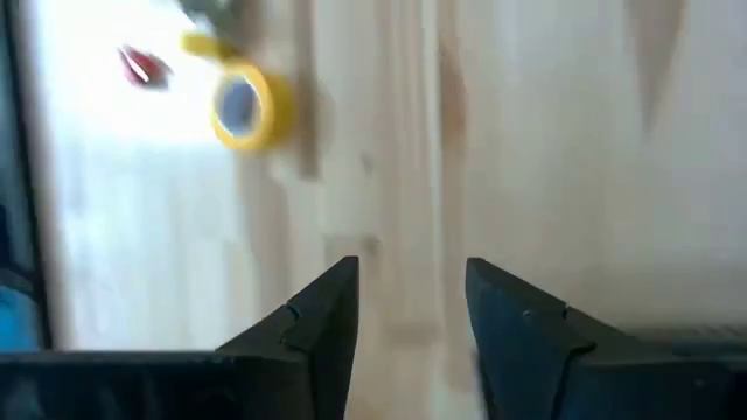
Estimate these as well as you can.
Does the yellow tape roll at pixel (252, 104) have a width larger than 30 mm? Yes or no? Yes.
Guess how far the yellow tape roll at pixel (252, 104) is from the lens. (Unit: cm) Approximately 26.6 cm.
